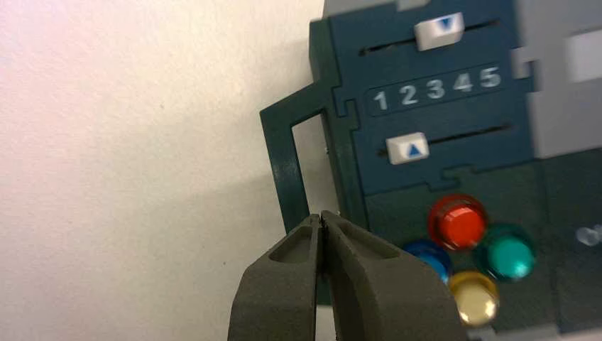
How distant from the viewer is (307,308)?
6.9 centimetres

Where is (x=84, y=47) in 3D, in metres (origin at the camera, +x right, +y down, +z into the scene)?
(-0.169, -0.097, 0.238)

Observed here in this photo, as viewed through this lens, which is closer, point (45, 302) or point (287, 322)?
point (287, 322)

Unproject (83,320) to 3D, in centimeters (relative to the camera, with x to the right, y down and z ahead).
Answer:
(-19.0, 13.1, 26.7)

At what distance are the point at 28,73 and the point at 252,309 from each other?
0.290 m

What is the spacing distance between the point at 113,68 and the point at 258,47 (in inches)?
4.55

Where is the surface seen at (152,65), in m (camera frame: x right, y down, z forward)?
(-0.115, -0.083, 0.237)

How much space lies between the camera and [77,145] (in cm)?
24.9

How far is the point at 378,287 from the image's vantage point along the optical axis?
74 mm

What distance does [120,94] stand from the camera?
241 millimetres

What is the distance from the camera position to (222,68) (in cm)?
23.4

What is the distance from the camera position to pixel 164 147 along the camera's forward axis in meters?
0.245

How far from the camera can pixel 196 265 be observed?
25.7 cm

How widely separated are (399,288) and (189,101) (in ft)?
0.706

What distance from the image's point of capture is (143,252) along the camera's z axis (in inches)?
10.17

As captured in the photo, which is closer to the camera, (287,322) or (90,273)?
(287,322)

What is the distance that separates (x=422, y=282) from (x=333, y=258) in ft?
0.143

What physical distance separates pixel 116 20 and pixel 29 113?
105 mm

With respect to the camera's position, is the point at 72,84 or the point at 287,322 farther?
the point at 72,84

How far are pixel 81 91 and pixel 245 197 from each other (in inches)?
6.13

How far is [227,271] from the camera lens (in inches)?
10.11
